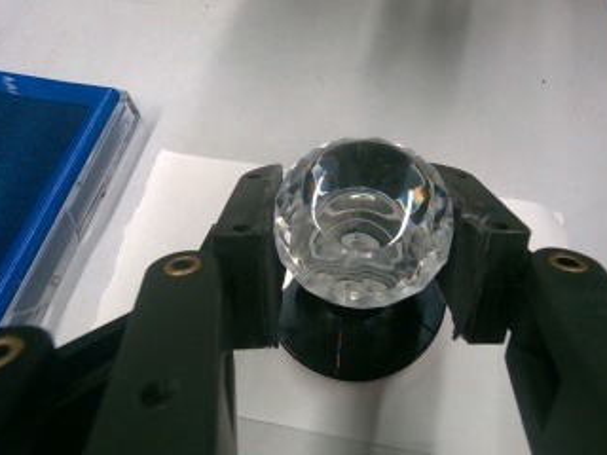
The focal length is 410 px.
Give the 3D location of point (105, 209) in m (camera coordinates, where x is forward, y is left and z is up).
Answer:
(0.152, 0.071, 0.006)

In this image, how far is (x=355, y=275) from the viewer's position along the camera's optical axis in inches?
3.22

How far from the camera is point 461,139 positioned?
15.5 centimetres

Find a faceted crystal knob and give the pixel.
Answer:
[363,222]

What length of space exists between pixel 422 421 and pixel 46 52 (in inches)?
8.35

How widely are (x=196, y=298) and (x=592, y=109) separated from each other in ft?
0.565

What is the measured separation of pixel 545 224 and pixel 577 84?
71 mm

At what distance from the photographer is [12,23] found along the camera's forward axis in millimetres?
198

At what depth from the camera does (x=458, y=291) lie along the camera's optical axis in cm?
8.5

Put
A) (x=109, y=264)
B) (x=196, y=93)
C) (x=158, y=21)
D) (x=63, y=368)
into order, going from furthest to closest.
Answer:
1. (x=158, y=21)
2. (x=196, y=93)
3. (x=109, y=264)
4. (x=63, y=368)

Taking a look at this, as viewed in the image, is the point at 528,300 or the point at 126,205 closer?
the point at 528,300

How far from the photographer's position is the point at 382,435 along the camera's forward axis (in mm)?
115

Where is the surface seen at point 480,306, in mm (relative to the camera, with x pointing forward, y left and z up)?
(78, -35, -15)

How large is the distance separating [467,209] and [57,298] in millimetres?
130

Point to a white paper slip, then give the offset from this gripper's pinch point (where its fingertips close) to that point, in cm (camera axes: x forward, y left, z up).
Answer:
(177, 190), offset (4.7, 5.8, 0.9)

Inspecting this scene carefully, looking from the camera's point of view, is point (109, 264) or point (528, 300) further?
point (109, 264)

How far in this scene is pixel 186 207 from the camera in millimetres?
151

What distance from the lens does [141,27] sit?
193mm

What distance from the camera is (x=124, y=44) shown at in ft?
0.619
